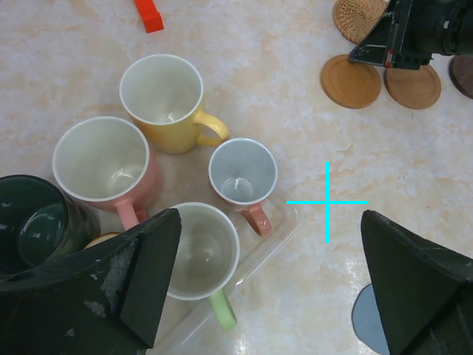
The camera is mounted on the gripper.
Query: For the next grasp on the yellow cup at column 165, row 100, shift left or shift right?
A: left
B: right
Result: A
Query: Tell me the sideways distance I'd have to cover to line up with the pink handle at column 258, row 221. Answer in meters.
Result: Left: 0.010 m
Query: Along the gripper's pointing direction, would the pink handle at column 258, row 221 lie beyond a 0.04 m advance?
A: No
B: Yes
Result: B
